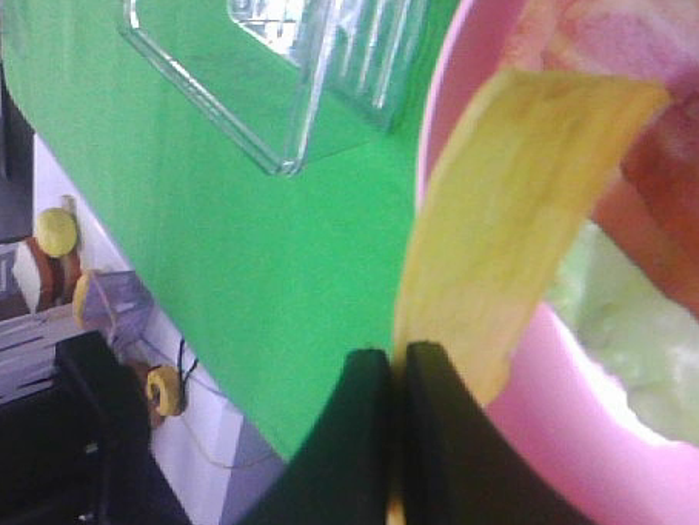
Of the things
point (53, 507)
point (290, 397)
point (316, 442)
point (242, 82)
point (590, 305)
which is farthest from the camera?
point (53, 507)

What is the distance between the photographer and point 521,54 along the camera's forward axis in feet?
0.615

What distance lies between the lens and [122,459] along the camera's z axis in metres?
0.509

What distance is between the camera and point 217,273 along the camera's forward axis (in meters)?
0.433

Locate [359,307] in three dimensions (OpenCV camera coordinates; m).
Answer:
(0.004, 0.019, 0.335)

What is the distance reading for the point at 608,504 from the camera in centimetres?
22.6

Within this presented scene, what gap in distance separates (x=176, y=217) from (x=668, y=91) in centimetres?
35.1

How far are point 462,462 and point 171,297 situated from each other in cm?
42.1

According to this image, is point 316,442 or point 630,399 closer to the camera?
point 316,442

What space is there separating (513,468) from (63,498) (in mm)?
469

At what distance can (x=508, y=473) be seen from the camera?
0.083 m

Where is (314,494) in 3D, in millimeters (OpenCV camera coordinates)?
(-3, 23, 80)

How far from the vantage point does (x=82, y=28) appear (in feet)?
1.710

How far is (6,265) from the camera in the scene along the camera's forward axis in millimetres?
1504

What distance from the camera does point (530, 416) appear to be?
238 mm

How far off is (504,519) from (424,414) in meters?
0.023

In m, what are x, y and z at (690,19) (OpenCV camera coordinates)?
(0.071, -0.050, 0.154)

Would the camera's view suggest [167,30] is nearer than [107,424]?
Yes

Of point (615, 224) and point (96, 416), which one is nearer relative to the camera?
point (615, 224)

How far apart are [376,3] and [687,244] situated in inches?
6.46

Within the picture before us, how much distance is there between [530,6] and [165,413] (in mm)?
1192

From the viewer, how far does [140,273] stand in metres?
0.520

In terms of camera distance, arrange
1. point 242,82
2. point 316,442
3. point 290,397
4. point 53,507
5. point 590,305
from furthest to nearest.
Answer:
point 53,507 > point 290,397 > point 242,82 > point 590,305 > point 316,442
